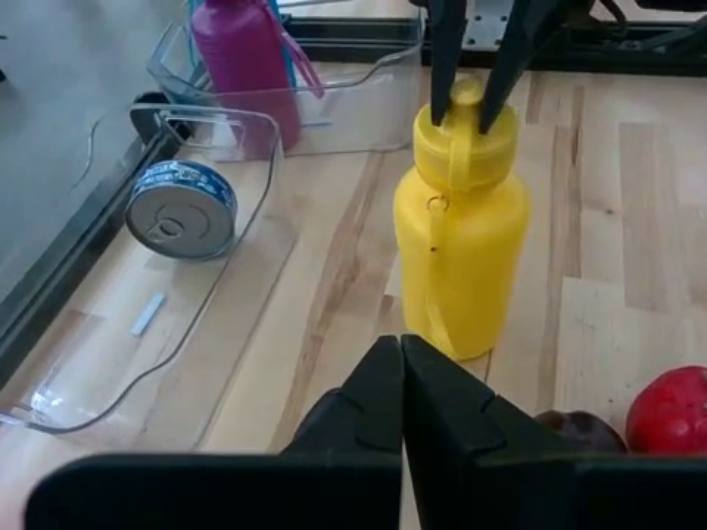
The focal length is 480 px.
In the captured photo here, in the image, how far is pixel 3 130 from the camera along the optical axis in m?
2.249

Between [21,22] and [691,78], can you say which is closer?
[691,78]

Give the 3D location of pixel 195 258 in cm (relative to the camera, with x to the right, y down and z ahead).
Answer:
(-13.9, -0.6, 41.9)

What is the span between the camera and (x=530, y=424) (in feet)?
0.214

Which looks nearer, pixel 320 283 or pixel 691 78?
pixel 320 283

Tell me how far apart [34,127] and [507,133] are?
8.580 feet

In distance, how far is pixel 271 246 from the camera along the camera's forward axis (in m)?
0.424

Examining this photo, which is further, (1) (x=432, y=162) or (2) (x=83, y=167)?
(2) (x=83, y=167)

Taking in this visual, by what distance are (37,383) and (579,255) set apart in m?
0.437

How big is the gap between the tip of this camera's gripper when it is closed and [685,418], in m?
0.211

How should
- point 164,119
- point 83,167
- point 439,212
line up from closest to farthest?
1. point 439,212
2. point 164,119
3. point 83,167

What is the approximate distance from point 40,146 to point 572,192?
2.381 meters

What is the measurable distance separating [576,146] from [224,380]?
0.377 metres

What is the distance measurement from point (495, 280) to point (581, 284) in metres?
0.135

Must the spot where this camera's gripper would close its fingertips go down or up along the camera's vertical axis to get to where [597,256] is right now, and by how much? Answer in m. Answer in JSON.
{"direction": "up", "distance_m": 0.026}

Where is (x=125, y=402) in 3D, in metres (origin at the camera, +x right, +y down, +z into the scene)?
(-0.168, 0.102, 0.350)

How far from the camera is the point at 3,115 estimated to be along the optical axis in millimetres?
2322

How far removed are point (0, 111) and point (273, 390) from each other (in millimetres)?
2761

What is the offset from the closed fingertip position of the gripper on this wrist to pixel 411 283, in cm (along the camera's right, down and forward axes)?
(2.3, -0.9, 17.1)

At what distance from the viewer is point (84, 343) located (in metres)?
0.388

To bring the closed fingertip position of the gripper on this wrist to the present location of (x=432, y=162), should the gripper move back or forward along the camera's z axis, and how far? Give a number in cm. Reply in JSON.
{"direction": "forward", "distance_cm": 10.5}

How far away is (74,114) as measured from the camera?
225.1 centimetres

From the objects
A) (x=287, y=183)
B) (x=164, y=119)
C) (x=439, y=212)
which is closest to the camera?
(x=439, y=212)

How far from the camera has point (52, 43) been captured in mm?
2726

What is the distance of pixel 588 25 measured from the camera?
52.8 centimetres

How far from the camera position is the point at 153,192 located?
365mm

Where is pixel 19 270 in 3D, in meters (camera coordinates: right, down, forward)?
(-0.298, 0.005, 0.424)
